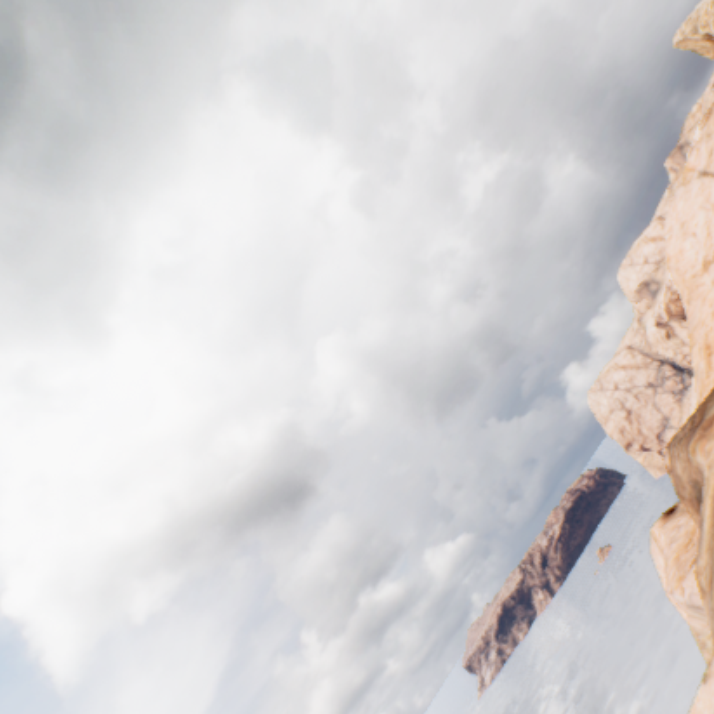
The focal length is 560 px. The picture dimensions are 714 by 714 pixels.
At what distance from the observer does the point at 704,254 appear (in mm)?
23100

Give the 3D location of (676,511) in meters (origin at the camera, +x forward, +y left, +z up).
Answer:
(30.68, -17.73, -8.79)

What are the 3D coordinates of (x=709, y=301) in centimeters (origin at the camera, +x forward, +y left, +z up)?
(2239, -1385, 200)

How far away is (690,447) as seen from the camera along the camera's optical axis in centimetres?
1466

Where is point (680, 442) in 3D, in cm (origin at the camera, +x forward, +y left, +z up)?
(1569, -908, -251)

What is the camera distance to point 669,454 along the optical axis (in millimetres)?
16534

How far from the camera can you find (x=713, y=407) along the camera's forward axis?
47.9ft

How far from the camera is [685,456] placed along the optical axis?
49.6ft

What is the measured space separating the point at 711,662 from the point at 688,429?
8.75m

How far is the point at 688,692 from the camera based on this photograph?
62.6 metres

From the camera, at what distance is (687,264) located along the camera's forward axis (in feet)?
78.8

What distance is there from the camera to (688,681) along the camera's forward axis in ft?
210

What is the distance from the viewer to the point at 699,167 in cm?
2415
